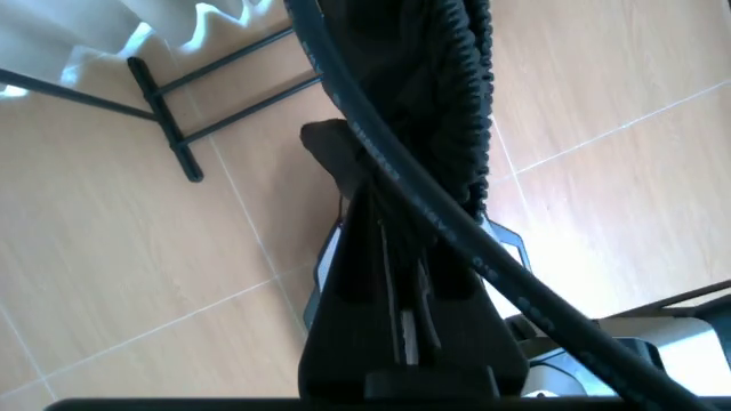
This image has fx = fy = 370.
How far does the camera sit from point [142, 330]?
I'd estimate 117.9 cm.
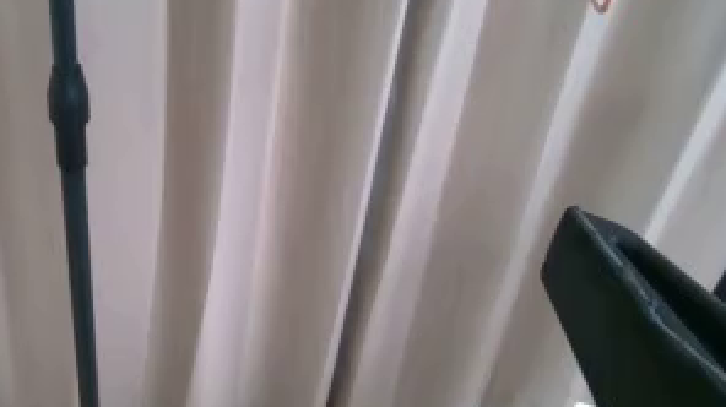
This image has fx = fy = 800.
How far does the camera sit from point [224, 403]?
I'd estimate 124.5 cm.
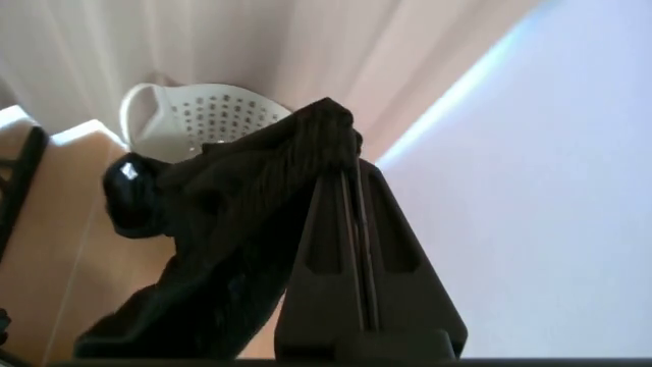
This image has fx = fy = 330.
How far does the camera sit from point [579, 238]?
I'd estimate 49.1 cm.
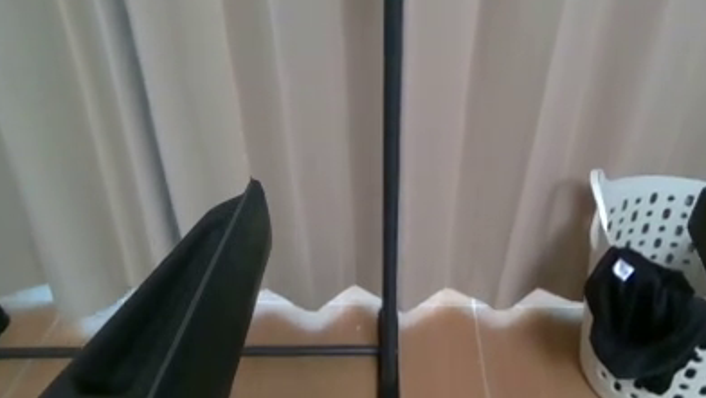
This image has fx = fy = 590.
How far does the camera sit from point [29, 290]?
I'd estimate 126.1 cm.
